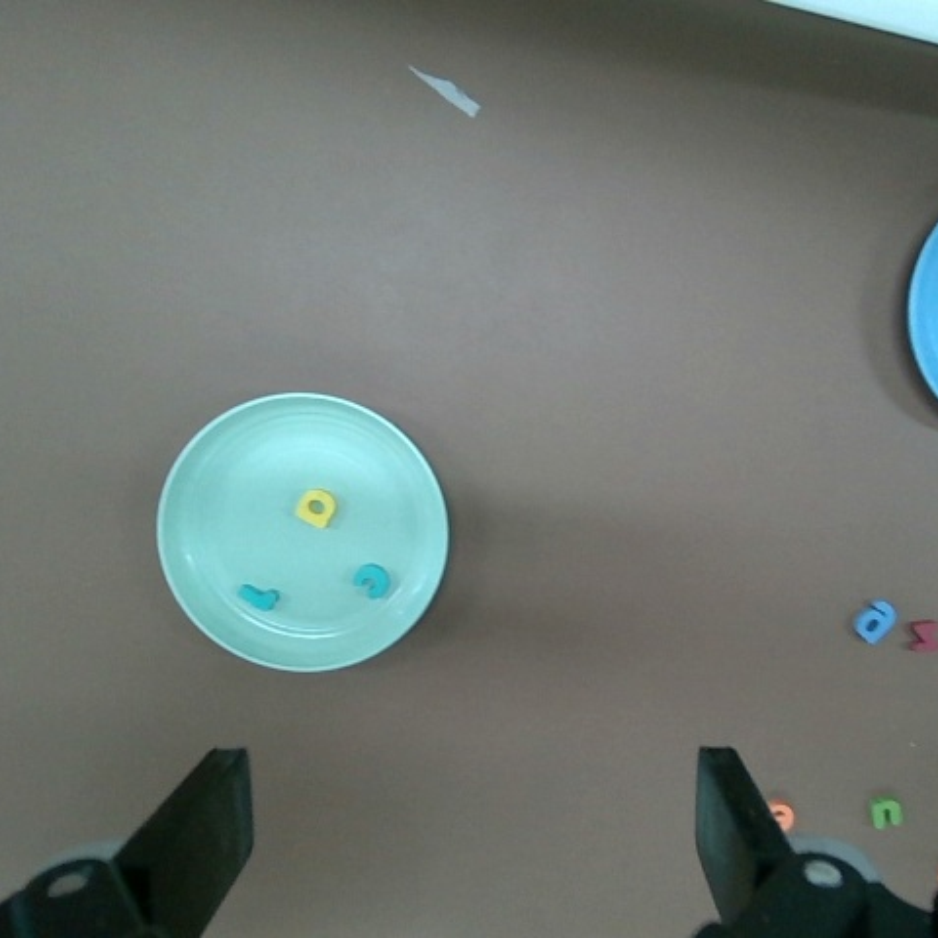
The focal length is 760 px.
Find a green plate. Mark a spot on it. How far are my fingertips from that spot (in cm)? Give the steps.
Where the fingertips would meet: at (476, 763), depth ≈ 16.4 cm
Green plate: at (280, 585), depth ≈ 54.6 cm
Forward = object depth − fingertip depth = 54.6 − 16.4 = 38.2 cm
Right of the fingertips ≈ -16.6 cm
Down from the fingertips ≈ 1.6 cm
Distance = √(forward² + right² + down²) = √(38.2² + (-16.6)² + 1.6²) = 41.7 cm
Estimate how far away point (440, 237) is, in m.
0.530
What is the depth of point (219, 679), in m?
0.557
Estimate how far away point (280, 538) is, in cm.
54.2
